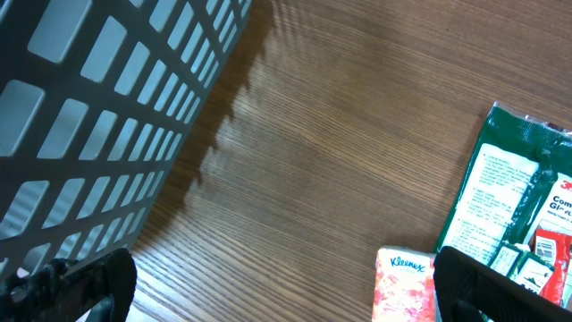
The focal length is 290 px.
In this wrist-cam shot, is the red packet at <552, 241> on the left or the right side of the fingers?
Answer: right
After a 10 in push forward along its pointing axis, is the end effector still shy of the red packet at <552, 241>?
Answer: no
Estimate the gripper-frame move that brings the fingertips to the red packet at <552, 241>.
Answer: right: 9.8 in / down: 4.4 in / forward: 5.4 in
